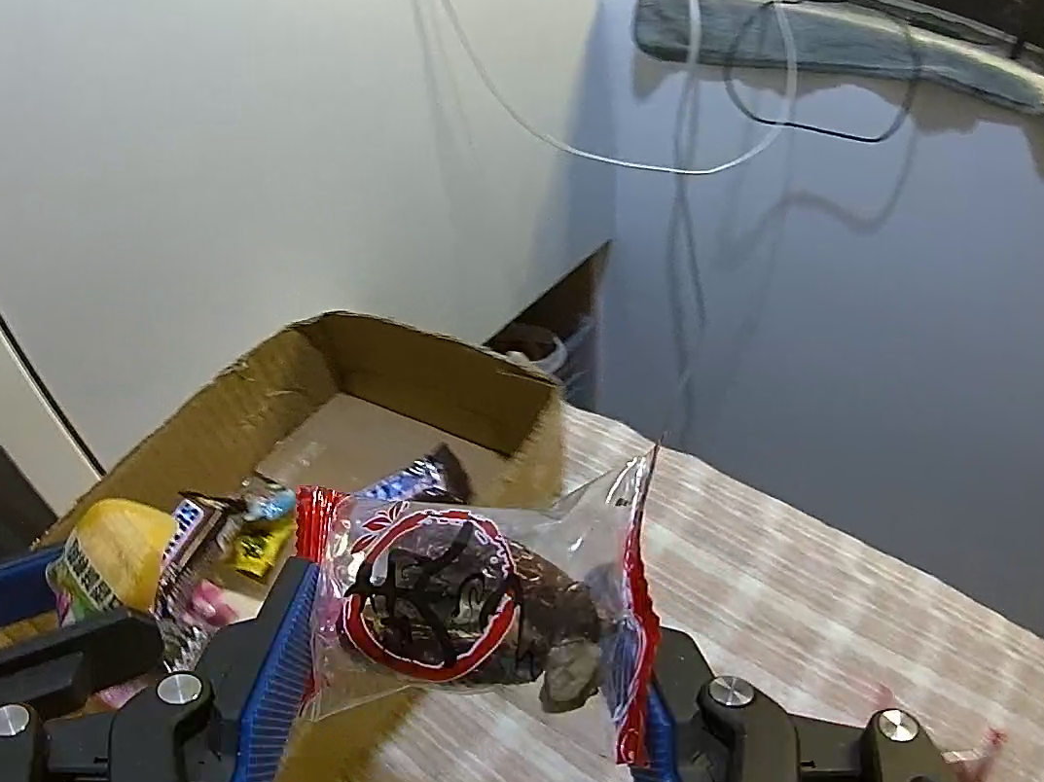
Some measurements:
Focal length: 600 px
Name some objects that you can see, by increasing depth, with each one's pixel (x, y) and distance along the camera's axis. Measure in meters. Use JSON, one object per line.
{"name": "yellow snack bag", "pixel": [112, 557], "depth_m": 0.122}
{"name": "yellow snack bag", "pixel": [256, 551], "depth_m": 0.277}

